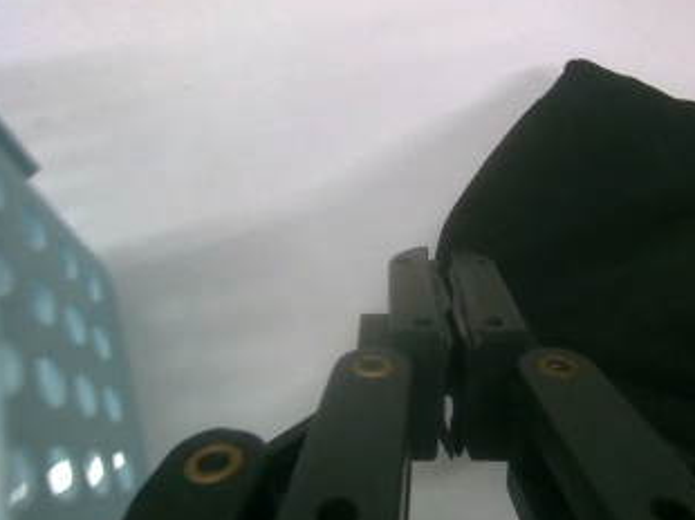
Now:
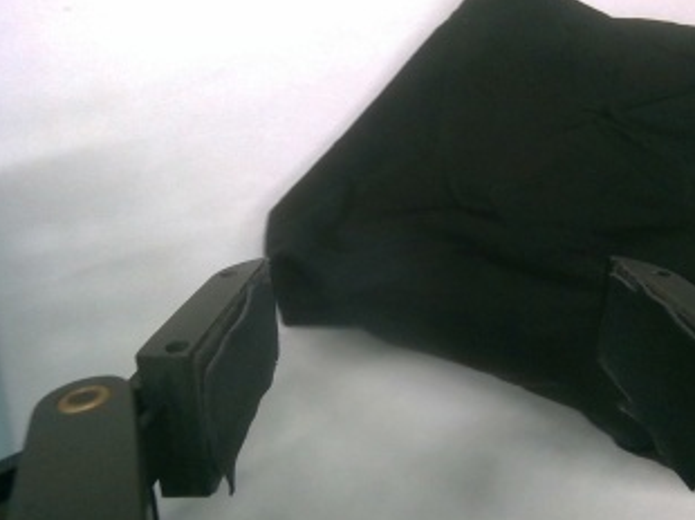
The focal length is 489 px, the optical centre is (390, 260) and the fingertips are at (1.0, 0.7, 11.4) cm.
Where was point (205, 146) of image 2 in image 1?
[312, 223]
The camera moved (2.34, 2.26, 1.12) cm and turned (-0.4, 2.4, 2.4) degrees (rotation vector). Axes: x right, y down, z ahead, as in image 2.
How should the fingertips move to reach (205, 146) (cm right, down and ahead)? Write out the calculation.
In image 1: (312, 223)
Lens distortion: small
Corrected for the turn = (312, 223) rotated by (0.4, -2.4, -2.4) degrees = (289, 223)
Disparity in x = 289 - 205 = 84 px
Pixels from centre = 289 - 390 = -101 px
Depth = (focal length · move right - pixels from centre · move ahead) / disparity = (489 · 2.34 - (-101) · 1.12) / 84 = (1144.26 - (-113.12)) / 84 = 1257.38 / 84 = 15.0 cm
Right of the camera = (x - centre x) · depth / focal length = (205 - 390) · 15.0 / 489 = -5.7 cm
Down from the camera = (y - centre y) · depth / focal length = (146 - 260) · 15.0 / 489 = -3.5 cm
From the fingertips = (right, down, depth) - fingertips = (-5.7, -3.5, 15.0) - (1.0, 0.7, 11.4) = (-6.7, -4.2, 3.6) cm
Is that point where the fingertips would close? no
